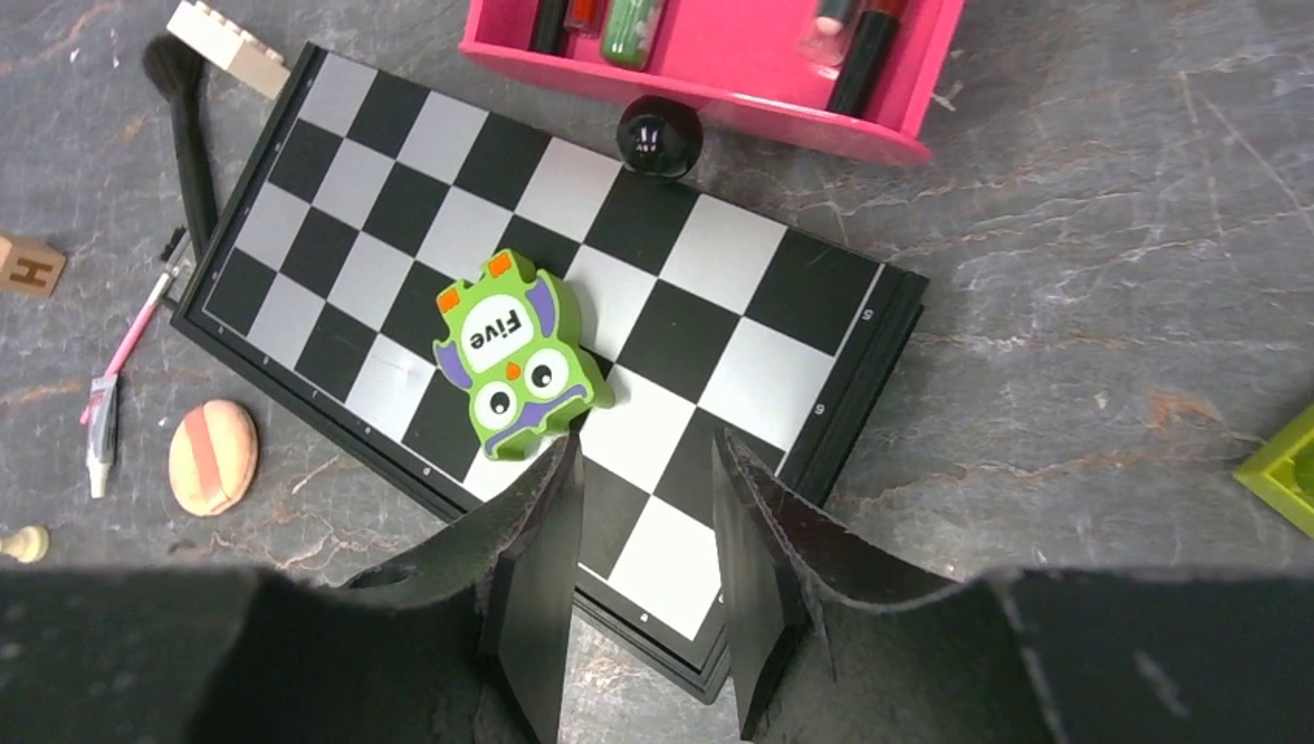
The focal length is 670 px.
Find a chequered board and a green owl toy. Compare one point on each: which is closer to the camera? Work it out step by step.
Chequered board: at (403, 182), depth ≈ 29.7 cm
Green owl toy: at (513, 360), depth ≈ 24.2 cm
Compare the depths: 24.2 < 29.7
Closer to the camera: green owl toy
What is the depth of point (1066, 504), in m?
0.227
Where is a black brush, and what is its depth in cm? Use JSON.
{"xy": [171, 62], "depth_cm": 40.0}
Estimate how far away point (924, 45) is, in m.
0.210
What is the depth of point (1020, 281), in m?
0.243
